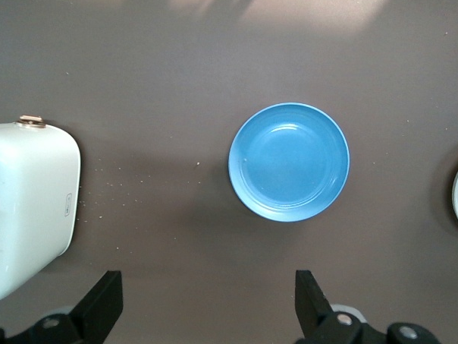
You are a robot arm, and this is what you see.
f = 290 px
The white toaster: which way does the blue plate at (289, 162) have to move to get there, right or left? left
If the gripper has to get closer to the blue plate at (289, 162), which way should it move vertically in the image, down or up? up
